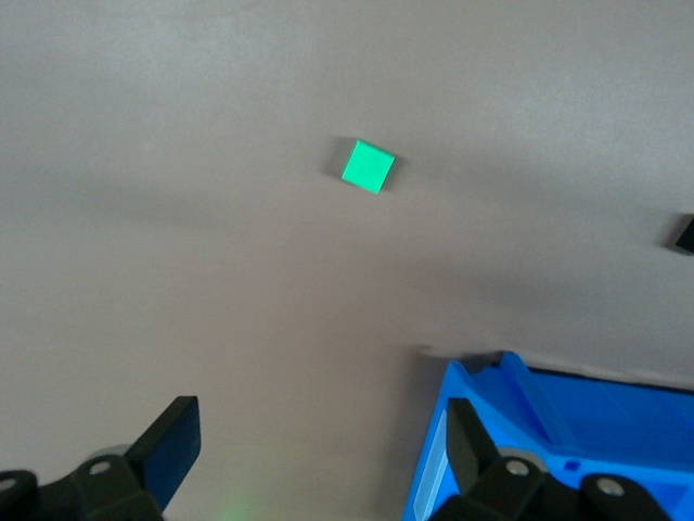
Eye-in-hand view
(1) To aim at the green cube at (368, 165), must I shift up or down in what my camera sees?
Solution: up
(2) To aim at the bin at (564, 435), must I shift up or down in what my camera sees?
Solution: down
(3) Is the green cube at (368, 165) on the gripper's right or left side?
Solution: right
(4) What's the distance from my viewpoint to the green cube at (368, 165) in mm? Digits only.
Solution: 370
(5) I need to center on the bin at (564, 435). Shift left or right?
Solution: right
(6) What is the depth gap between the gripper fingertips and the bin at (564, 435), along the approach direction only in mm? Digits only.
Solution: 188
